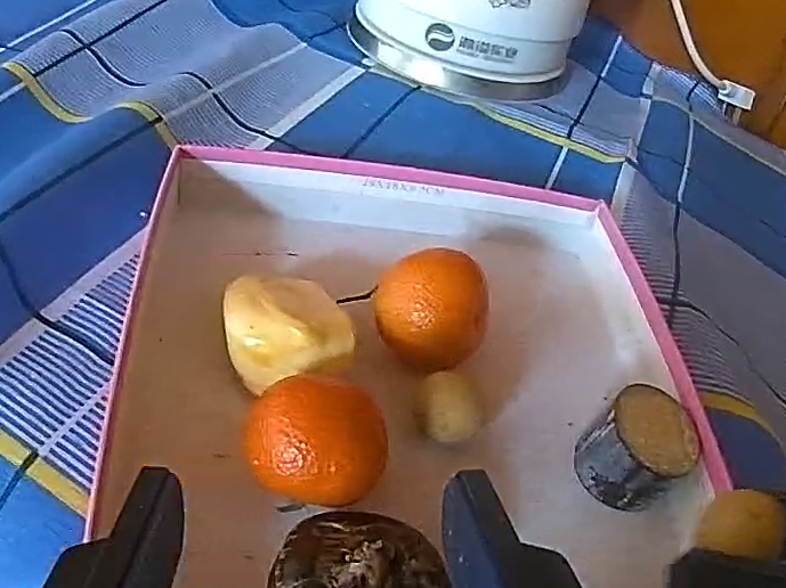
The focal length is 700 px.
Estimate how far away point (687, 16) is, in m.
0.48
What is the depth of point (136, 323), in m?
0.21
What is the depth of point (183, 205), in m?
0.28
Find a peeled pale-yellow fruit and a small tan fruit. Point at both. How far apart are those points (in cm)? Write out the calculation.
Peeled pale-yellow fruit: pixel (286, 326), depth: about 20.9 cm
Small tan fruit: pixel (451, 414), depth: about 20.9 cm
Gap in the image plane: about 5.7 cm
Depth gap = 20.9 - 20.9 = 0.0 cm
Straight-line distance = sqrt(gap in the image plane^2 + depth gap^2) = sqrt(5.7^2 + 0.0^2) = 5.7 cm
